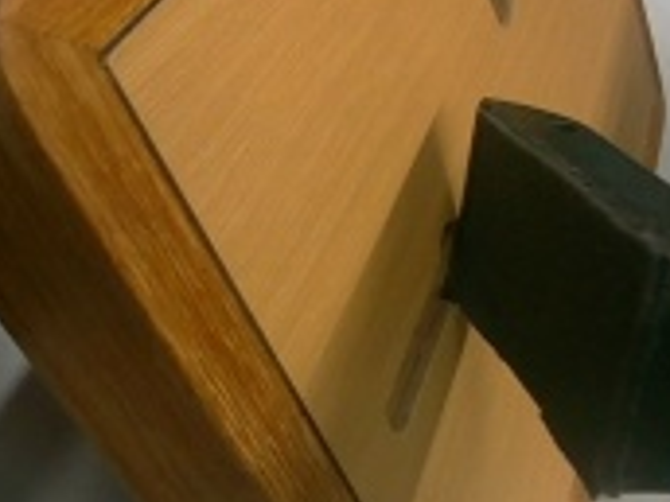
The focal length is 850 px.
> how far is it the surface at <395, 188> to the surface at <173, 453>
roughly 3.8 cm
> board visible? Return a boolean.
true
